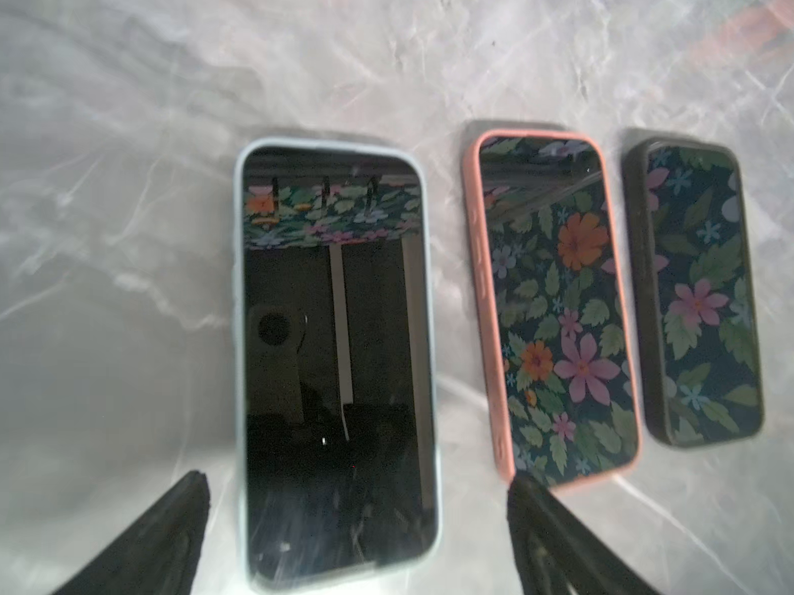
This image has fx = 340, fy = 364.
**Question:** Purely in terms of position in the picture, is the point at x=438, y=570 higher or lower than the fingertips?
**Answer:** The point at x=438, y=570 is lower in the picture.

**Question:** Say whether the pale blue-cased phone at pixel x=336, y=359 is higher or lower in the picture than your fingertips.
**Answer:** In the picture, the pale blue-cased phone at pixel x=336, y=359 appears higher than the fingertips.

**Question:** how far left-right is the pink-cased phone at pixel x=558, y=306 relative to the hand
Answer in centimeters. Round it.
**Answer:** Around 9 centimeters right.

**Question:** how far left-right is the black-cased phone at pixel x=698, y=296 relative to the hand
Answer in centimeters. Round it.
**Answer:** Around 18 centimeters right.

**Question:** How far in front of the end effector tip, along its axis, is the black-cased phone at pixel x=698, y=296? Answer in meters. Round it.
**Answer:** Around 0.09 meters forward.

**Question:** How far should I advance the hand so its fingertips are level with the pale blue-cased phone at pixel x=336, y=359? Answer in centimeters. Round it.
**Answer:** That'd be 5 centimeters.

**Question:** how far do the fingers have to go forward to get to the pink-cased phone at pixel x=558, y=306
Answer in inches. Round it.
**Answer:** 3 inches in the pointing direction.

